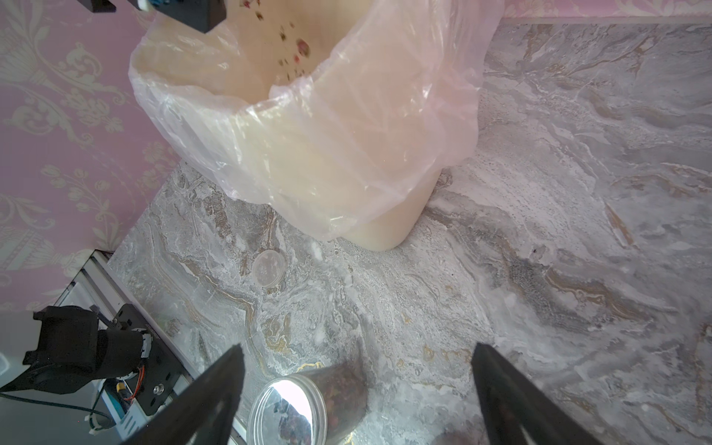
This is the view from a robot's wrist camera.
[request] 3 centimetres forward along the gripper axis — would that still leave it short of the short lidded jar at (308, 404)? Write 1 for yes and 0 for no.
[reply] 1
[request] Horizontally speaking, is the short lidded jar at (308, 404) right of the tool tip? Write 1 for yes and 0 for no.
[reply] 0
